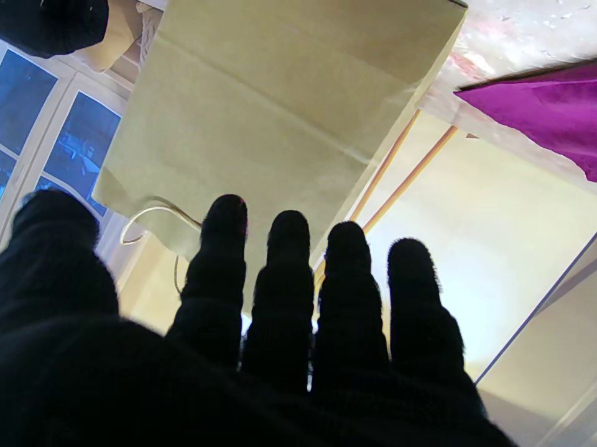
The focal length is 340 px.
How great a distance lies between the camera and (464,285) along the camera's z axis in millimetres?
626

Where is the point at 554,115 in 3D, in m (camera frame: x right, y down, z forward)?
(0.212, -0.091, 0.304)

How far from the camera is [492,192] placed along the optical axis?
60.8 centimetres

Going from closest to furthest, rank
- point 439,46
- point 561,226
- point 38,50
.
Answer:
point 439,46 → point 38,50 → point 561,226

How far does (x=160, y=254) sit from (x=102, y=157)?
283 millimetres

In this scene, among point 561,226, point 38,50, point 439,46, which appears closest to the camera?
point 439,46

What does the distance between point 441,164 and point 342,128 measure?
0.45 metres

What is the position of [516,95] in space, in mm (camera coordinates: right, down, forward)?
(184, -109, 308)

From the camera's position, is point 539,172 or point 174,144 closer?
point 174,144

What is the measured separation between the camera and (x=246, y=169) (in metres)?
0.26

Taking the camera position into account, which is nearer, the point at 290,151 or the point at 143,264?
the point at 290,151

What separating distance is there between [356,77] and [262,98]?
0.222ft

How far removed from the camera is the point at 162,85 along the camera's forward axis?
273 millimetres

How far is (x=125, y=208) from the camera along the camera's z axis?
29.4 centimetres

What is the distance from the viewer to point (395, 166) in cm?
65.2

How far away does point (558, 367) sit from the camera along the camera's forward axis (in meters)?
0.58

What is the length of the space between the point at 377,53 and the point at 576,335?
58.0 cm

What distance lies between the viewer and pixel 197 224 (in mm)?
271

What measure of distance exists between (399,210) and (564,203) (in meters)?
0.24

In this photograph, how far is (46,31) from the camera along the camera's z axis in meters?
0.31

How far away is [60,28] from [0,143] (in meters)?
0.74

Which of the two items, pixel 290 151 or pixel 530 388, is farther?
pixel 530 388

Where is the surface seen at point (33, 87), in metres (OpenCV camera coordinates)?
(-0.681, -0.352, 0.794)
